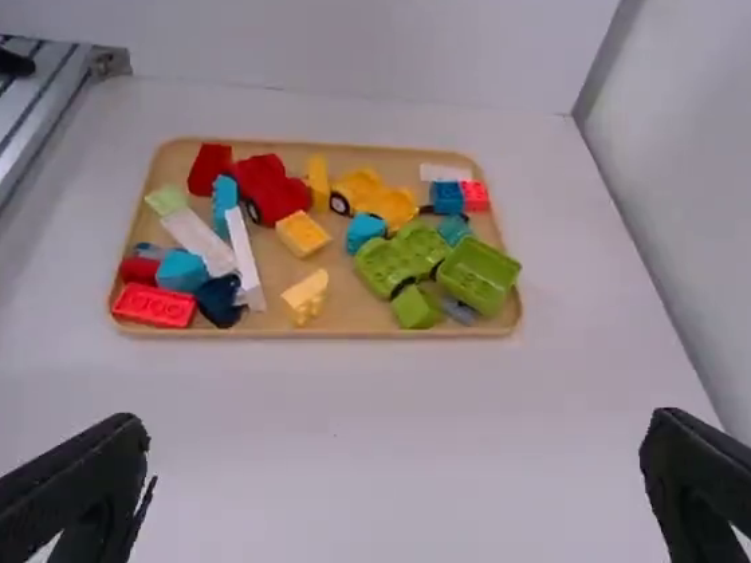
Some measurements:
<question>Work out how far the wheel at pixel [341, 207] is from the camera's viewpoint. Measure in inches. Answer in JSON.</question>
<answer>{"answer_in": 22.4}</answer>
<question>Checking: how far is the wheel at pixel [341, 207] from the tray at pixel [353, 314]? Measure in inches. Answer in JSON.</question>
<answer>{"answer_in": 5.3}</answer>
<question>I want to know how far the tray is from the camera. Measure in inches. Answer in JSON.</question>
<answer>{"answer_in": 19.3}</answer>
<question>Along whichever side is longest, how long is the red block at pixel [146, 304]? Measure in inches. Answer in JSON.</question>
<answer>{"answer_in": 2.6}</answer>
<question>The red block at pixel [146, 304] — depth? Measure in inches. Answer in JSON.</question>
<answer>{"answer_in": 17.6}</answer>
